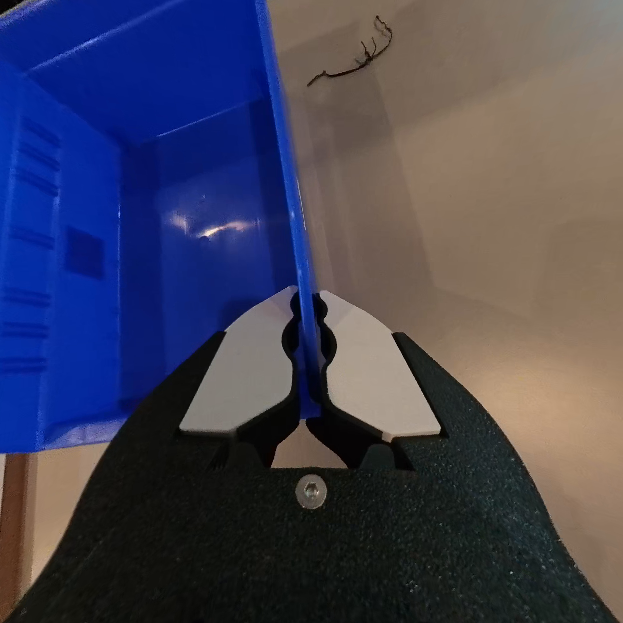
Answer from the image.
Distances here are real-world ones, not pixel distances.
Question: Distance, pixel column 501, row 481 to pixel column 470, row 432?
Answer: approximately 0.011 m

Question: Pixel column 94, row 136 — depth?
Answer: approximately 0.241 m

Question: Which of these two is further from the camera: pixel column 470, row 432, pixel column 152, row 19?
Answer: pixel column 152, row 19

Question: Range to pixel column 501, row 481?
Answer: approximately 0.054 m

Question: What is the Euclidean distance between pixel column 387, row 9 and pixel column 152, row 19?
Answer: approximately 0.198 m

Question: Please report the distance between the lens and pixel column 248, row 134.
Answer: approximately 0.238 m

